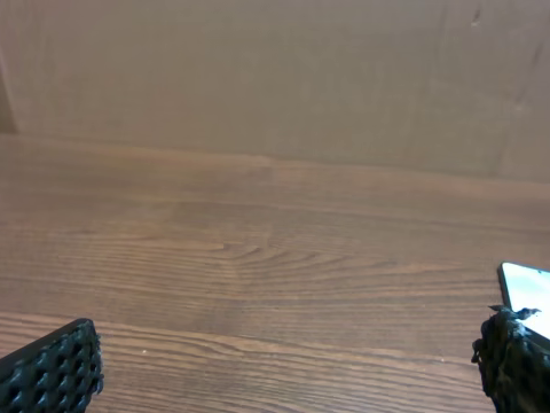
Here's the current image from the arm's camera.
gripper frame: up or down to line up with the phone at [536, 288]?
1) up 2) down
2
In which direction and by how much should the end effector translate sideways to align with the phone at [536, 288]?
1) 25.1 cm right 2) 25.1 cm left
1
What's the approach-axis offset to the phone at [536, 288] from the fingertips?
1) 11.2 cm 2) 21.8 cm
2
